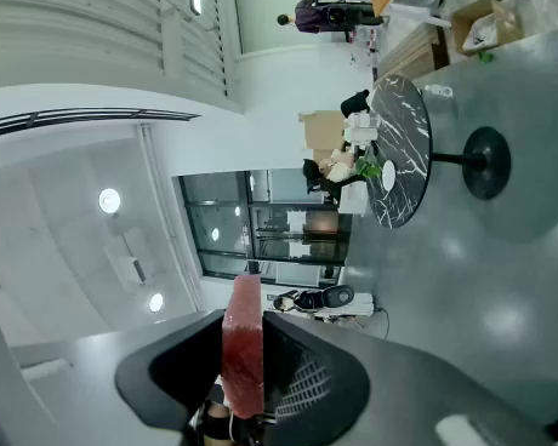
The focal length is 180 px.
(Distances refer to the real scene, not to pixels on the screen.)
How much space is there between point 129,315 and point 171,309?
1.632 metres

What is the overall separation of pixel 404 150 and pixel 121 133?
493.3cm

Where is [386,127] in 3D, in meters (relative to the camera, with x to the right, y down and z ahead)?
(0.612, -0.524, 0.914)

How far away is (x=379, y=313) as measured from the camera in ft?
8.147

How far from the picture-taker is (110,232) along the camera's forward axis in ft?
11.760

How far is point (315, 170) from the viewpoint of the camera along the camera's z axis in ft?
6.403

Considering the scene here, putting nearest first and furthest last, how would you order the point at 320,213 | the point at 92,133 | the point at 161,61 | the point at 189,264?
the point at 161,61 → the point at 92,133 → the point at 320,213 → the point at 189,264

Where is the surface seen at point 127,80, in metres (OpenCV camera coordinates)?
(-1.128, -1.135, 0.919)

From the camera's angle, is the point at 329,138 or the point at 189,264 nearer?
the point at 329,138

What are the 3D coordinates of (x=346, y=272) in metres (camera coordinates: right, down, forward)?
(1.820, 1.303, 4.804)

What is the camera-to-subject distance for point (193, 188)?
15.758 feet

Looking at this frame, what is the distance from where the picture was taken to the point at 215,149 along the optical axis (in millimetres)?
3864

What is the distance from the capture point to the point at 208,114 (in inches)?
108.36

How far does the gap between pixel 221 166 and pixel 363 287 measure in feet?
13.024

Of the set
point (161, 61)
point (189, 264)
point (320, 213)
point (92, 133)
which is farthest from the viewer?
point (189, 264)

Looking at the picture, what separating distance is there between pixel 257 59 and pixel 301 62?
2.845 feet

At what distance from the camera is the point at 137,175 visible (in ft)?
12.104

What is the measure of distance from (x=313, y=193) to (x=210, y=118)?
9.627 ft

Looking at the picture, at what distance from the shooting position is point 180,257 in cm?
509.8

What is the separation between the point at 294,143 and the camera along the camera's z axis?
143.68 inches

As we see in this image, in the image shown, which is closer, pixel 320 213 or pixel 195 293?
pixel 320 213

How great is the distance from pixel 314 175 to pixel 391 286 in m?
1.762

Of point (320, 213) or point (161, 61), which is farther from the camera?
point (320, 213)
